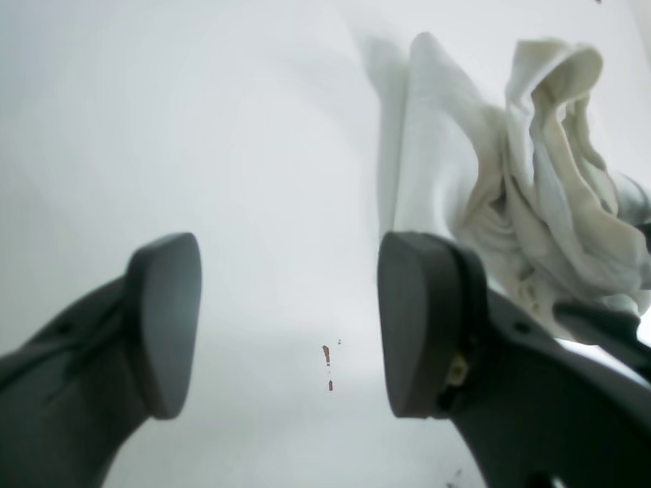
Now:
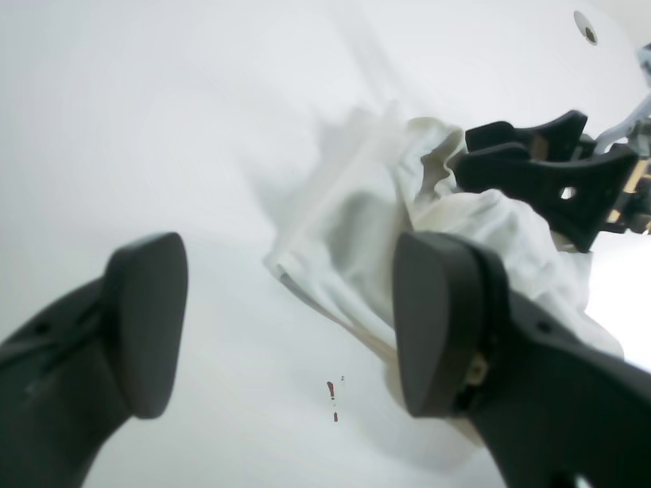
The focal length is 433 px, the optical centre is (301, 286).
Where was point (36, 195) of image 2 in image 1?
out of view
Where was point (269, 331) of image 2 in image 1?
[258, 286]
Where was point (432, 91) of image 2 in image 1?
[442, 27]
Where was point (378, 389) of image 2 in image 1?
[376, 356]
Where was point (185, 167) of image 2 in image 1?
[162, 80]
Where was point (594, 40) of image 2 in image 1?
[600, 1]
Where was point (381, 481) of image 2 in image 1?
[376, 456]
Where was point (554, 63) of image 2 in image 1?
[563, 17]
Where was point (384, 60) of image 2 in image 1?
out of view
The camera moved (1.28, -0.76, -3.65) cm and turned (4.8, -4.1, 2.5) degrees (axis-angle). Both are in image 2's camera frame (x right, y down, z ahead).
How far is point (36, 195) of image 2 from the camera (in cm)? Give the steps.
Same point in image 1: out of view, so can't triangulate
Depth by eye ≈ 20.6 cm
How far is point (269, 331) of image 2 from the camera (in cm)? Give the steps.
Same point in image 1: (258, 286)
Lens distortion: small
Corrected for the turn = (258, 286) rotated by (-4.8, 4.1, -2.5) degrees = (290, 323)
Shift in x = 290 - 269 = 21 px
Pixels from centre = 290 - 301 = -11 px
Depth = (focal length · move right - pixels from centre · move ahead) / shift = (433 · 1.28 - (-11) · (-3.65)) / 21 = (554.24 - 40.15) / 21 = 514.09 / 21 = 24.5 cm
